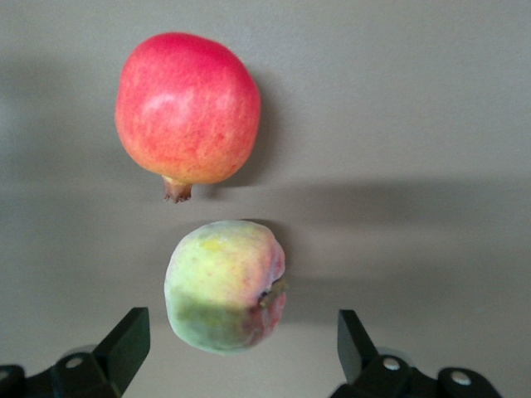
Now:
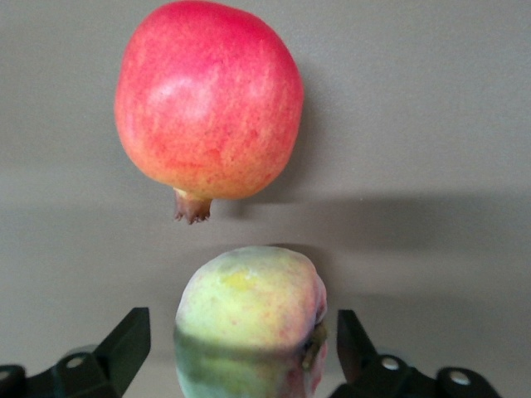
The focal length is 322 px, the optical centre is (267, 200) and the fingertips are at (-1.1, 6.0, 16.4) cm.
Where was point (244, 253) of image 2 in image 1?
[218, 225]
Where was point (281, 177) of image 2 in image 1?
[247, 166]
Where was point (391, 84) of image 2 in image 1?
[335, 90]
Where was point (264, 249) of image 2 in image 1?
[234, 222]
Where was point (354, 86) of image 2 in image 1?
[306, 92]
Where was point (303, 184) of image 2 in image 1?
[266, 171]
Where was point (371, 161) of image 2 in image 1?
[320, 152]
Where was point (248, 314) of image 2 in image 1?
[219, 268]
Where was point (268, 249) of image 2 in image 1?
[237, 222]
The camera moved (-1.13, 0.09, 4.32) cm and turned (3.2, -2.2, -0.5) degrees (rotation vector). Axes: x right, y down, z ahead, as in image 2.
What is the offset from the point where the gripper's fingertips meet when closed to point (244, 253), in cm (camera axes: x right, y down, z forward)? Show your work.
Same point in image 1: (218, 225)
Lens distortion: small
With the camera's turn undone = (218, 225) rotated by (-3.2, 2.2, 0.5) degrees = (230, 243)
Parallax in x = 230 - 244 = -14 px
Pixels from centre = 230 - 267 = -37 px
Depth = (focal length * move right - pixels from centre * move ahead) / parallax = (322 * (-1.13) - (-37) * 4.32) / (-14) = (-363.86 - (-159.84)) / (-14) = -204.02 / (-14) = 14.6 cm
Right of the camera = (x - centre x) * depth / focal length = (244 - 267) * 14.6 / 322 = -1.0 cm
Down from the camera = (y - centre y) * depth / focal length = (253 - 200) * 14.6 / 322 = 2.4 cm
From the fingertips = (right, down, depth) - fingertips = (-1.0, 2.4, 14.6) - (-1.1, 6.0, 16.4) = (0.1, -3.6, -1.8) cm
Would the fingertips close on that exact spot? no
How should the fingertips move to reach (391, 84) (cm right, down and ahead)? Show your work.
Same point in image 1: (335, 90)
Lens distortion: small
With the camera's turn undone = (335, 90) rotated by (-3.2, 2.2, 0.5) degrees = (348, 109)
Parallax in x = 348 - 391 = -43 px
Pixels from centre = 348 - 267 = 81 px
Depth = (focal length * move right - pixels from centre * move ahead) / parallax = (322 * (-1.13) - 81 * 4.32) / (-43) = (-363.86 - 349.92) / (-43) = -713.78 / (-43) = 16.6 cm
Right of the camera = (x - centre x) * depth / focal length = (391 - 267) * 16.6 / 322 = 6.4 cm
Down from the camera = (y - centre y) * depth / focal length = (84 - 200) * 16.6 / 322 = -6.0 cm
From the fingertips = (right, down, depth) - fingertips = (6.4, -6.0, 16.6) - (-1.1, 6.0, 16.4) = (7.5, -12.0, 0.2) cm
Would the fingertips close on that exact spot? no
